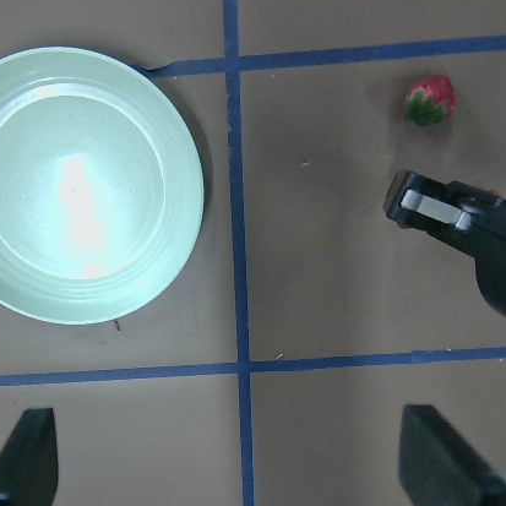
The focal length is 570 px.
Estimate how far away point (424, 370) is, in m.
0.47
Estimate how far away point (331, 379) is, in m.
0.48
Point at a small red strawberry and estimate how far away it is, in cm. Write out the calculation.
Position in the image: (430, 97)
Endpoints: (423, 80), (436, 123)
Apparent size = sqrt((436 - 423)**2 + (123 - 80)**2) = 45 px
Real size ~ 2.9 cm
Depth = focal length * real size / apparent size = 570 * 2.9 / 45 = 36.7 cm
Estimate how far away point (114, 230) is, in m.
0.43
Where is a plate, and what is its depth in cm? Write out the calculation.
Position in the image: (66, 181)
Endpoints: (65, 48), (65, 322)
Apparent size = 322 - 48 = 274 px
Real size ~ 19.6 cm
Depth = focal length * real size / apparent size = 570 * 19.6 / 274 = 40.8 cm
